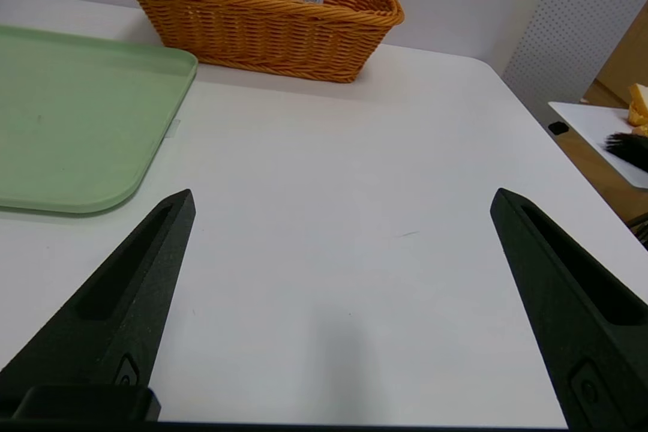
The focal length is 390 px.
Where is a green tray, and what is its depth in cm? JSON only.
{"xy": [50, 105], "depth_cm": 34.0}
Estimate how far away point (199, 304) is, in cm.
21.9
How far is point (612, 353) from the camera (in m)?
0.072
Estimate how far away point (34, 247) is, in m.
0.231
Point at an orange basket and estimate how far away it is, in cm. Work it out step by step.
Pixel: (293, 38)
Edge pixels: (162, 41), (380, 41)
Apparent size = 380 - 162 = 218 px
Actual size ~ 24.4 cm
Depth = focal length * actual size / apparent size = 390 * 24.4 / 218 = 43.7 cm
